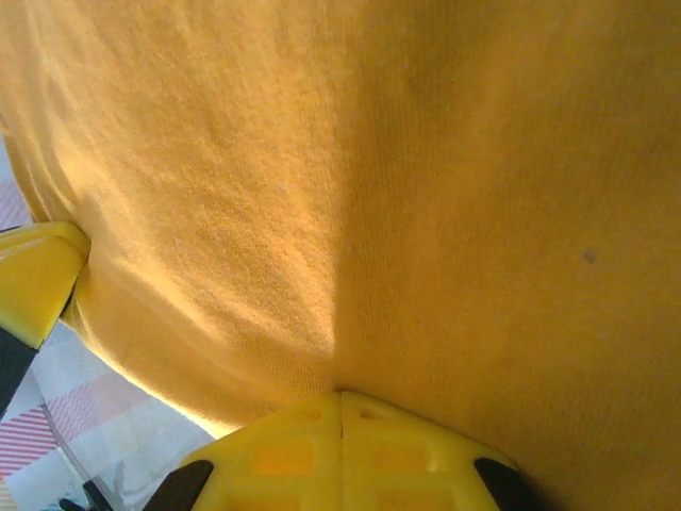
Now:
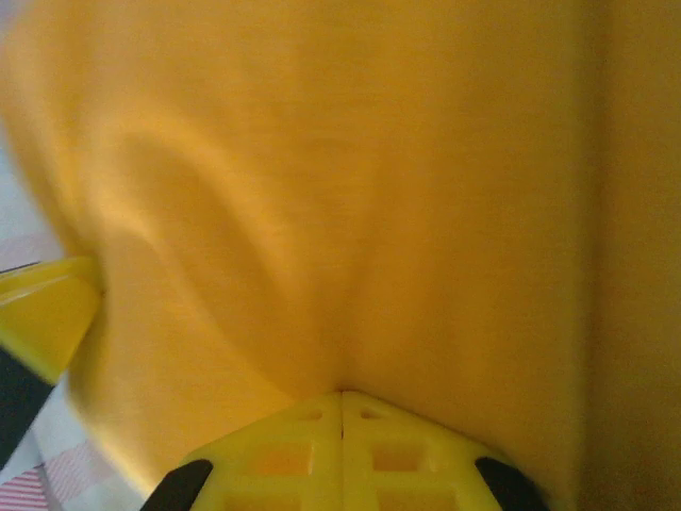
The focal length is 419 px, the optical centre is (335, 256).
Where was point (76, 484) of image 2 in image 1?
[66, 414]
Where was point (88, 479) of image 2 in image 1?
[72, 407]
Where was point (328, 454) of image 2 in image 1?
on the gripper
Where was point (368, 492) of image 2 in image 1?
on the gripper
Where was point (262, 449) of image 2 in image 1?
on the gripper
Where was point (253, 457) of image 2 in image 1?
on the gripper
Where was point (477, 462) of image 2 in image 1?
on the gripper
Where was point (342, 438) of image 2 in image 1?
on the gripper
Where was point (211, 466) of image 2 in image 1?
on the gripper
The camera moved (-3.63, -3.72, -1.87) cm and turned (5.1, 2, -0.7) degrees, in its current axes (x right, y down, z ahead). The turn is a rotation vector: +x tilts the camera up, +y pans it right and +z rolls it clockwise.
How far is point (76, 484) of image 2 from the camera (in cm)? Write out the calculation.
Match in image 1: (66, 414)
Lens distortion: small
With the camera's turn undone = (66, 414) rotated by (-5.1, -2, 0.7) degrees = (31, 459)
Parallax in x = 31 - 76 = -45 px
Pixels from centre = 31 - 335 = -304 px
Depth = (focal length × move right - pixels from centre × move ahead) / parallax = (419 × (-3.63) - (-304) × (-1.87)) / (-45) = (-1520.97 - 568.48) / (-45) = -2089.45 / (-45) = 46.4 cm
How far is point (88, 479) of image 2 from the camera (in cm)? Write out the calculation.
Match in image 1: (72, 407)
Lens distortion: small
With the camera's turn undone = (72, 407) rotated by (-5.1, -2, 0.7) degrees = (38, 451)
Parallax in x = 38 - 88 = -50 px
Pixels from centre = 38 - 335 = -297 px
Depth = (focal length × move right - pixels from centre × move ahead) / parallax = (419 × (-3.63) - (-297) × (-1.87)) / (-50) = (-1520.97 - 555.39) / (-50) = -2076.36 / (-50) = 41.5 cm
